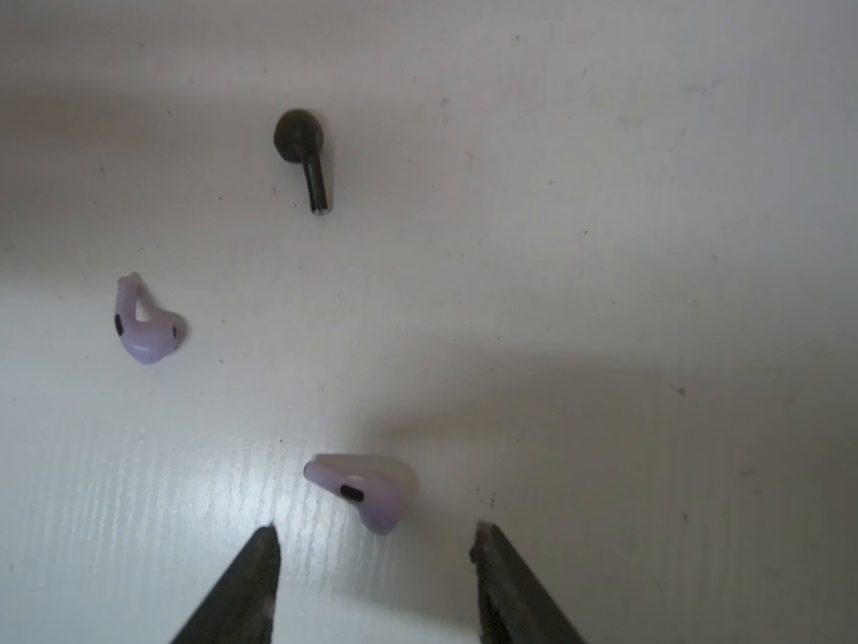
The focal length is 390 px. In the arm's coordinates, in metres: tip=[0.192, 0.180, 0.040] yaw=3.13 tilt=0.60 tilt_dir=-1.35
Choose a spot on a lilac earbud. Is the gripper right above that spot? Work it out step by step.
Lilac earbud: pixel (363, 489)
Where the gripper would land: (384, 512)
Offset right in the picture: about -0.006 m
Offset up in the picture: about 0.007 m
Picture right, in the arm's axes = (cos(yaw), sin(yaw)) = (cos(3.13), sin(3.13)) = (-1.000, 0.012)
Picture up, in the arm's axes = (-sin(yaw), cos(yaw)) = (-0.012, -1.000)
Move = offset right * picture right + offset up * picture up = -0.006 * (-1.000, 0.012) + 0.007 * (-0.012, -1.000) = (0.006, -0.007) m
New position = tip + move = (0.192, 0.180) + (0.006, -0.007) = (0.198, 0.173) m
Length of the move = sqrt(0.006^2 + (-0.007)^2) = 0.009 m
Lined up (within 0.02 m)? 0.009 < 0.02, so yes
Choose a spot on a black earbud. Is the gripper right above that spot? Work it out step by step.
Black earbud: pixel (303, 150)
Where the gripper would land: (384, 512)
Offset right in the picture: about -0.024 m
Offset up in the picture: about 0.107 m
Picture right, in the arm's axes = (cos(yaw), sin(yaw)) = (cos(3.13), sin(3.13)) = (-1.000, 0.012)
Picture up, in the arm's axes = (-sin(yaw), cos(yaw)) = (-0.012, -1.000)
Move = offset right * picture right + offset up * picture up = -0.024 * (-1.000, 0.012) + 0.107 * (-0.012, -1.000) = (0.023, -0.107) m
New position = tip + move = (0.192, 0.180) + (0.023, -0.107) = (0.215, 0.073) m
Length of the move = sqrt(0.023^2 + (-0.107)^2) = 0.109 m
Lined up (within 0.02 m)? 0.109 >= 0.02, so no
